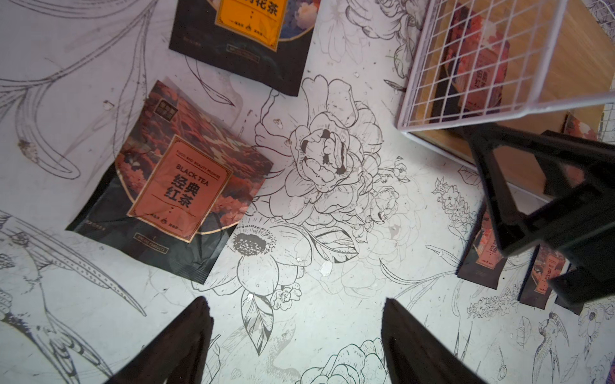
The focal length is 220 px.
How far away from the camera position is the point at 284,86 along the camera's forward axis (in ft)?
0.460

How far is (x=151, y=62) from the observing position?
119 mm

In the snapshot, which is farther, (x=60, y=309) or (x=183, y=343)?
(x=60, y=309)

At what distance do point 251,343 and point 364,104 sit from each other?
7.48 inches

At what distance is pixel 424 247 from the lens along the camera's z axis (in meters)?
0.209

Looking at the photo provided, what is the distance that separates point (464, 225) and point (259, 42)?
0.250 meters

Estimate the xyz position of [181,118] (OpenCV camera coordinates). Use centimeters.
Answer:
(-6.6, -3.7, 12.3)

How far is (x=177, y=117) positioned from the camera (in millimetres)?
122

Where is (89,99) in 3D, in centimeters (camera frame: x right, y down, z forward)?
(-10.9, -4.3, 11.3)

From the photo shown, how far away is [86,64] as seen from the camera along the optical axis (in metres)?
0.111

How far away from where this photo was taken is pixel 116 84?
11.6cm

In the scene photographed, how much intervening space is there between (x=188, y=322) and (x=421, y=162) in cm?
20.2

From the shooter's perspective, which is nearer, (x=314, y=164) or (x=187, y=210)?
(x=187, y=210)

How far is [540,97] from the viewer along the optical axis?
0.100 metres

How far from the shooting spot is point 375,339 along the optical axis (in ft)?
0.665

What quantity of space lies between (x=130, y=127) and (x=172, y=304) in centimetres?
10.5

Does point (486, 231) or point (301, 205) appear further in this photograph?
point (486, 231)

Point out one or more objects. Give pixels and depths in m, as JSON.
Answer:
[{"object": "table cover", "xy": [333, 292], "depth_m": 0.180}]
